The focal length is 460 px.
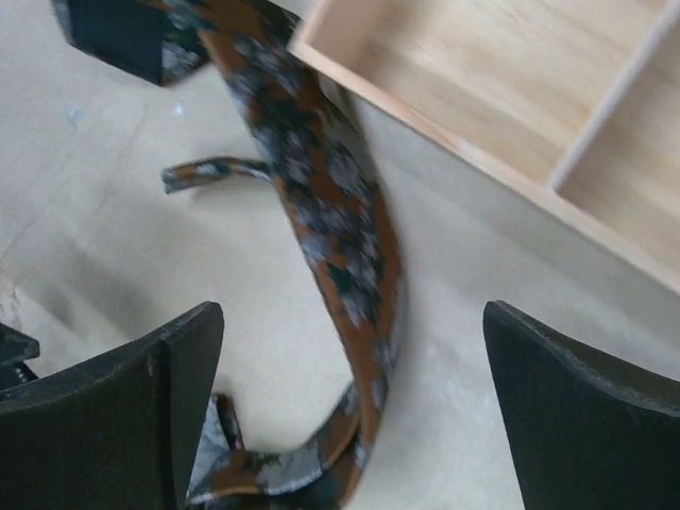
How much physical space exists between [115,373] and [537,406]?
90 millimetres

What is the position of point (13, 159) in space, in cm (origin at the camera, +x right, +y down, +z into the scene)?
(-22.7, -6.6, 32.8)

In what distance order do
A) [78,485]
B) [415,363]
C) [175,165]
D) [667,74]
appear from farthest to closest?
[175,165], [415,363], [667,74], [78,485]

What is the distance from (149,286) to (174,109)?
0.108 metres

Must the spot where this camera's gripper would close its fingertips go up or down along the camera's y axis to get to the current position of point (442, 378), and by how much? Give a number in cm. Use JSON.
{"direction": "down", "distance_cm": 4.4}

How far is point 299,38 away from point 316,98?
2.8cm

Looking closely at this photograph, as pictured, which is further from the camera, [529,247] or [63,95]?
[63,95]

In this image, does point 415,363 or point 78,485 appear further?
point 415,363

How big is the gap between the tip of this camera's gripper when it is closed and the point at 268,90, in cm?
9.9

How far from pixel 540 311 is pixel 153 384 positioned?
0.169m

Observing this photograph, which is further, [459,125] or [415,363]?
[415,363]

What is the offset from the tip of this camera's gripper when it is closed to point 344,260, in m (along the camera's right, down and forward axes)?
(-0.002, -0.015, 0.037)

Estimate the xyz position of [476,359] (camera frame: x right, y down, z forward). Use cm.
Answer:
(6.6, 5.0, 21.9)

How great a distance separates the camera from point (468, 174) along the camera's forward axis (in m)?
0.213

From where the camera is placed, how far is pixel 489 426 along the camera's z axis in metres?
0.220

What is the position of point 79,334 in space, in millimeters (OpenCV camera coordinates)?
(-179, 54, 320)

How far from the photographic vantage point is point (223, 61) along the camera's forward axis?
0.181 meters

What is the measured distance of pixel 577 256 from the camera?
0.651ft

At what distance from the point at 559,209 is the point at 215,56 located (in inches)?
5.53

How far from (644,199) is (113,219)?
292 mm

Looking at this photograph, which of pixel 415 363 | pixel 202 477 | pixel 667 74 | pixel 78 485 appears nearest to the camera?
pixel 78 485

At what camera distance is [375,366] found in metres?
0.187

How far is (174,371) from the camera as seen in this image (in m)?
0.111

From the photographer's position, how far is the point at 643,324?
0.191 m

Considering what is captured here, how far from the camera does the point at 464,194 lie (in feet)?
0.704

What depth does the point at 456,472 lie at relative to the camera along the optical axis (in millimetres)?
228

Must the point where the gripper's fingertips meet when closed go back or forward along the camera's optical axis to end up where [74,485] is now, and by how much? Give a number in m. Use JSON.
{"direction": "back", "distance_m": 0.077}
